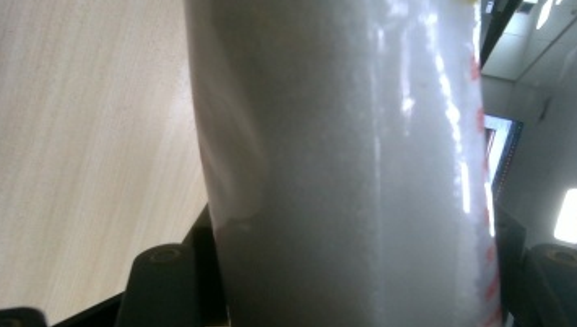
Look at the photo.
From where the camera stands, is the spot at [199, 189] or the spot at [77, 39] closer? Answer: the spot at [77, 39]
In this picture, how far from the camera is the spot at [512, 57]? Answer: 335.4cm
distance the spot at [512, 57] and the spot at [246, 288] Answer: 410.5cm
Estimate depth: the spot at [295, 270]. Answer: 6.4cm
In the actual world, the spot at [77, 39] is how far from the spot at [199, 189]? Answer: 16.2cm
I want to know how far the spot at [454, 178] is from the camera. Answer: 6.1cm
